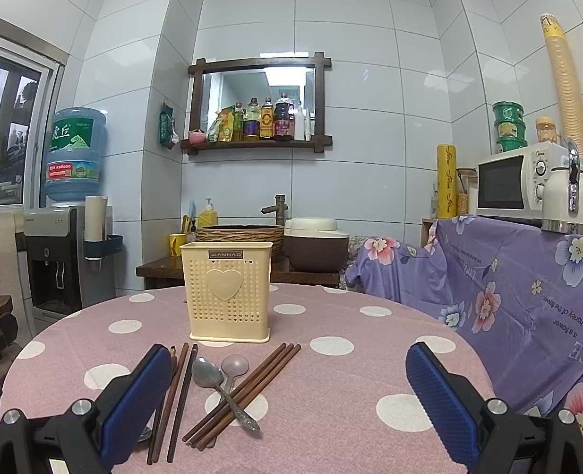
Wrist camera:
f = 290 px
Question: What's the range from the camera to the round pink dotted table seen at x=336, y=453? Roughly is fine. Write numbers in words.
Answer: Twenty centimetres.

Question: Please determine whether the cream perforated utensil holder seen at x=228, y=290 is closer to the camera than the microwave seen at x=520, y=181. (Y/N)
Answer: Y.

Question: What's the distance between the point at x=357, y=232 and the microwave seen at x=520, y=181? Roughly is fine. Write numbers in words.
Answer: Eighty-seven centimetres.

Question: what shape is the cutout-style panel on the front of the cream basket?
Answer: a heart

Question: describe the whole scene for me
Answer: A kitchen-like room with pale tiled walls and a pink table with white spots, holding a cream perforated container plus some loose chopsticks and spoons. Behind it are a sink-like counter area, a framed mirror with bottles on its shelf, a water dispenser on the left and a microwave above a purple floral cloth on the right. Two dark gripper fingers with blue-purple inner faces reach in from the bottom, with nothing between them but the table.

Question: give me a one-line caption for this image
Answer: An open robot gripper over a spotted pink table with loose chopsticks, spoons and a cream holder in a tiled kitchen.

